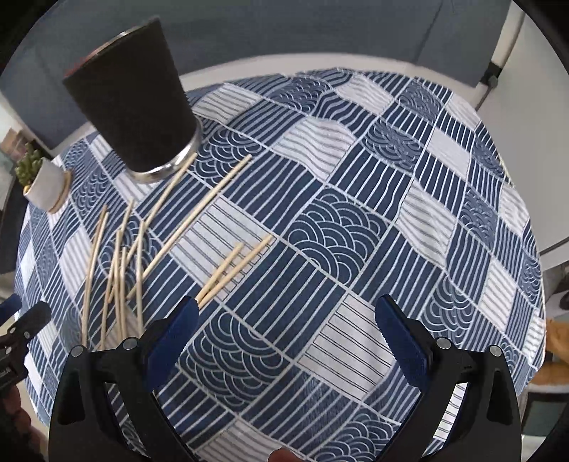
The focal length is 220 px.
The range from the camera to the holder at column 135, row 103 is 13.0 centimetres.
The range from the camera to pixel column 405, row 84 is 25.8 centimetres.
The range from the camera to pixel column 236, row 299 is 17.3 centimetres.
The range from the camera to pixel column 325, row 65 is 30.1 centimetres.
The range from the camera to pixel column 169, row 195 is 20.9 centimetres.
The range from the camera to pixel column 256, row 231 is 19.3 centimetres.
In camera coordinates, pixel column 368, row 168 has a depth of 21.3 centimetres.
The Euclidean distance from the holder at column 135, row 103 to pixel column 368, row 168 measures 23.8 centimetres.
